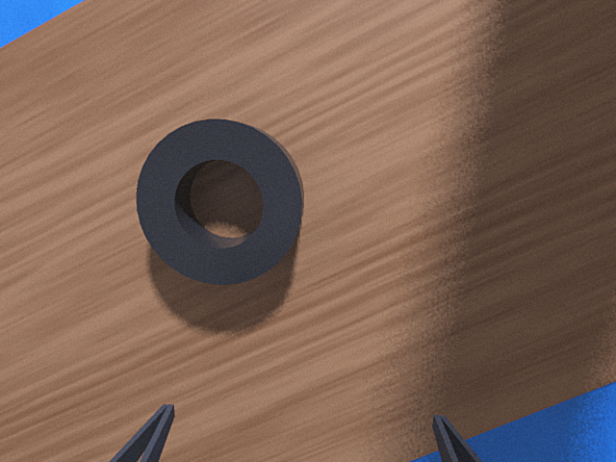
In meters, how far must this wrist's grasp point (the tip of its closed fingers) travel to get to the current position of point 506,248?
0.10

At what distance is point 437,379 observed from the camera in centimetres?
19.0

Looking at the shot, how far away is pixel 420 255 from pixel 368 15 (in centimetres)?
9.3

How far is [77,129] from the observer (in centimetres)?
17.4

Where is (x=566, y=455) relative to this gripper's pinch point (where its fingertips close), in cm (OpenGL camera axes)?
(11.5, -4.5, -6.5)

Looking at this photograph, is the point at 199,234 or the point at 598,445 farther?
the point at 598,445

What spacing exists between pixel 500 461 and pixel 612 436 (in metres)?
0.05

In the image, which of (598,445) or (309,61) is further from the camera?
(598,445)

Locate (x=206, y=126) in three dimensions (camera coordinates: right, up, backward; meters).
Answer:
(-0.035, 0.036, -0.154)

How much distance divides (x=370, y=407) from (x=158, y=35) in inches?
6.84

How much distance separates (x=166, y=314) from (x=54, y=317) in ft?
0.16

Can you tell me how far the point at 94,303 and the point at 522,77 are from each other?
0.19m

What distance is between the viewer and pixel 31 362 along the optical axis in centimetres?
19.5

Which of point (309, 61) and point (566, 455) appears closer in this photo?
point (309, 61)

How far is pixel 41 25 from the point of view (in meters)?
0.17

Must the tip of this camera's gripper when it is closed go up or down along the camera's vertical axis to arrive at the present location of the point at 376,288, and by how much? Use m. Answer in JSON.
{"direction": "up", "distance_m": 0.031}

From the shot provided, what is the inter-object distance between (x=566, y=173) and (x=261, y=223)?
0.389ft

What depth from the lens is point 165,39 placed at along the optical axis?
0.548 feet

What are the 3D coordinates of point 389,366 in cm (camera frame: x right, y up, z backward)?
(3.5, -5.8, -18.9)

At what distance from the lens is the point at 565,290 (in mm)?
180

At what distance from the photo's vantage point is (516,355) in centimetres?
18.6

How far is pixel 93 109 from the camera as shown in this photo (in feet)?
0.57

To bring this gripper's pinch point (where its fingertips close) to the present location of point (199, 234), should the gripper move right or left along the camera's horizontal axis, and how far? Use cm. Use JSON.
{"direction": "left", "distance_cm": 4.0}

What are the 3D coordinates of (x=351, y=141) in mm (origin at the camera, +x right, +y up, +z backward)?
(17, 34, -172)

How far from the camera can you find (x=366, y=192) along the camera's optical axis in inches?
6.91
